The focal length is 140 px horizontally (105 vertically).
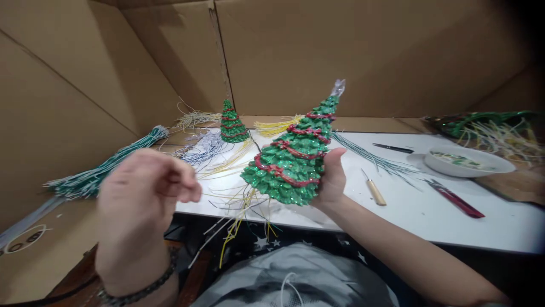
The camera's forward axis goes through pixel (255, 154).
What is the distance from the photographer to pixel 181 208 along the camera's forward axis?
0.865 ft

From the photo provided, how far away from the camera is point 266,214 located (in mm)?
229

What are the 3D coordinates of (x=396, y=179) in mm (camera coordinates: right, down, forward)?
(327, 78, 313)

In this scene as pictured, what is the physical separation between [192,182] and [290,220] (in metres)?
0.206

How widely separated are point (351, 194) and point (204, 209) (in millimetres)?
302

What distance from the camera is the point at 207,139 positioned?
18.93 inches

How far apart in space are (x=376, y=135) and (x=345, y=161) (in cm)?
24.1

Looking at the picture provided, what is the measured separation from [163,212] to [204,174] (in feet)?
0.651

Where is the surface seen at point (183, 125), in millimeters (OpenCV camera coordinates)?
(-312, -161, 585)

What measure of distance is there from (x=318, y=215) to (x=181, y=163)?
0.254 meters

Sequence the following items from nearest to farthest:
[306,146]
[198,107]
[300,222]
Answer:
[306,146]
[300,222]
[198,107]

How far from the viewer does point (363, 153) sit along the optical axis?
38.7 cm

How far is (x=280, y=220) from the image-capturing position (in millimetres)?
242

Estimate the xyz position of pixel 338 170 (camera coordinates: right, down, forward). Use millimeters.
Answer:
(91, 24, 148)

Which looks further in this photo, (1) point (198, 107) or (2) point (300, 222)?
(1) point (198, 107)

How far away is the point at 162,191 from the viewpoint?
147 millimetres

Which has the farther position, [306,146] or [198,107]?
[198,107]

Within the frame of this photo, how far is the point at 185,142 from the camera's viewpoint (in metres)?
0.469

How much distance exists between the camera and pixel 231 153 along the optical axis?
0.410 metres

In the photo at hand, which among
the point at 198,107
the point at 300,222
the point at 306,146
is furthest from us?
the point at 198,107

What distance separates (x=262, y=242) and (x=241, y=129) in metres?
0.414

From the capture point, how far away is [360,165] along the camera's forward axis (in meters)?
0.353
